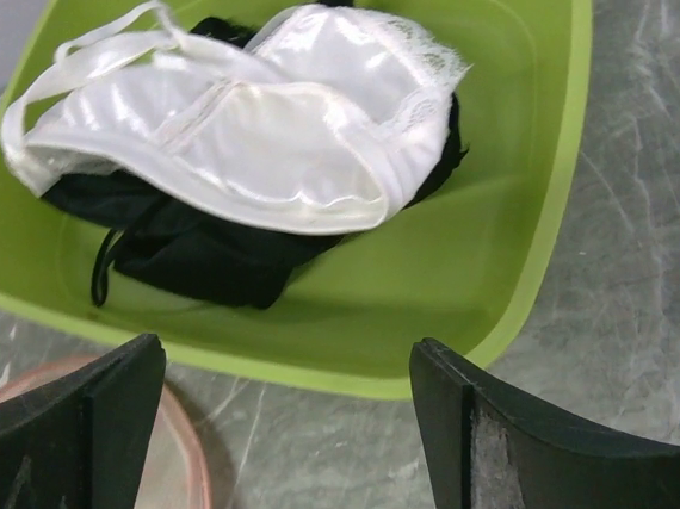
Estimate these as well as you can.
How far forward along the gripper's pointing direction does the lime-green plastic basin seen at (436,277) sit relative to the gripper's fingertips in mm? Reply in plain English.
The forward offset of the lime-green plastic basin from the gripper's fingertips along the gripper's axis is 112 mm.
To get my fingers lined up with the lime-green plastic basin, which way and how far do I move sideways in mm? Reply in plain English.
Lining my fingers up with the lime-green plastic basin takes a sideways move of 79 mm right.
